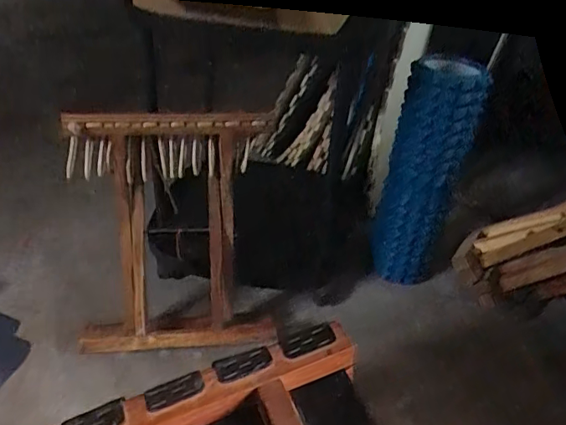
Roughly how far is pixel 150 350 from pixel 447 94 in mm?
672

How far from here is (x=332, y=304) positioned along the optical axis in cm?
101.9

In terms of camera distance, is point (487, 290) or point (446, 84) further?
point (487, 290)

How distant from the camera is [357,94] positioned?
3.818ft

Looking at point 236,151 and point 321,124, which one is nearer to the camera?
point 236,151

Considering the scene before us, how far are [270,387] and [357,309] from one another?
613 millimetres

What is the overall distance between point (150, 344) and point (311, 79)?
75.0 centimetres

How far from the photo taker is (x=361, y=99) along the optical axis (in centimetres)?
117.2

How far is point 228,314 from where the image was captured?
3.340ft

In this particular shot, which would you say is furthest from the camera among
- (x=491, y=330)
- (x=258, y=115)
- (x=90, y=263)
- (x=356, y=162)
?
(x=356, y=162)

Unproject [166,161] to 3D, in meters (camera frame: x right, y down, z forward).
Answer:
(-0.194, -0.086, 0.872)

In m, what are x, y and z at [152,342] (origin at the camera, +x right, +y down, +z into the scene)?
(-0.217, 0.217, 0.873)

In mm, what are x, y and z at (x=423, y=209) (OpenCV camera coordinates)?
(274, -6, 1027)

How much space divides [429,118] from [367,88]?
26.6 cm

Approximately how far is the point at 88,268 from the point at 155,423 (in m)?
0.60

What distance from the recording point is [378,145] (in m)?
1.23

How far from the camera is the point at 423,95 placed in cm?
91.8

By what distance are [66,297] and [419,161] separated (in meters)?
0.71

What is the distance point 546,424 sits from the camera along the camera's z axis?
0.84 m

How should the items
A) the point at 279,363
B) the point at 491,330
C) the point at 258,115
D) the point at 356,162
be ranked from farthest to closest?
1. the point at 356,162
2. the point at 491,330
3. the point at 258,115
4. the point at 279,363

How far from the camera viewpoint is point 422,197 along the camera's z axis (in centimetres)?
100.5

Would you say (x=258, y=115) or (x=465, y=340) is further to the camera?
(x=465, y=340)

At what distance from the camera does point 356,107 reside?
117.6 cm
